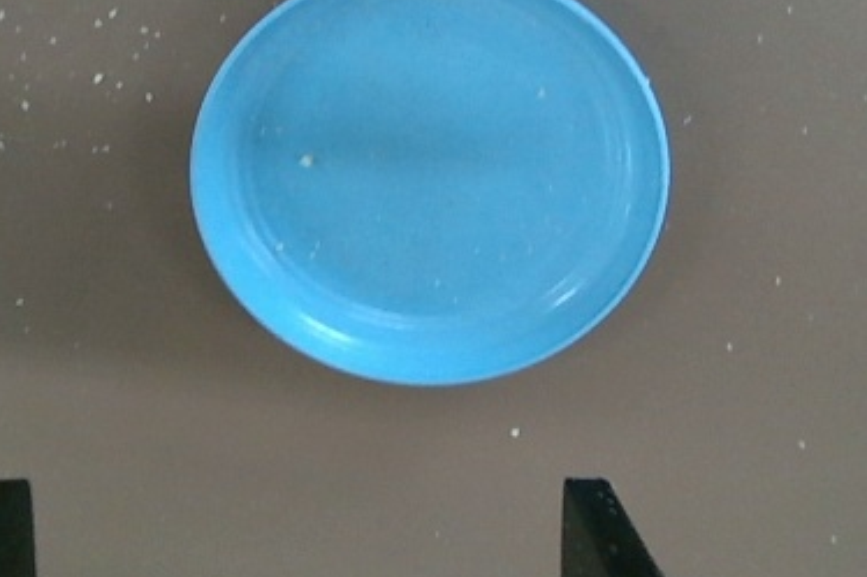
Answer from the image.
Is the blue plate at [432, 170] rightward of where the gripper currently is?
Yes.
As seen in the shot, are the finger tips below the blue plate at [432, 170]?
Yes.
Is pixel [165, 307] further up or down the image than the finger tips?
Up.
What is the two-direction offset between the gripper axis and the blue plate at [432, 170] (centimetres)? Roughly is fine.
Right: 4 cm, up: 4 cm.
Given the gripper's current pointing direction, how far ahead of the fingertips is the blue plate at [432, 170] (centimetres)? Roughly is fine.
23 cm.
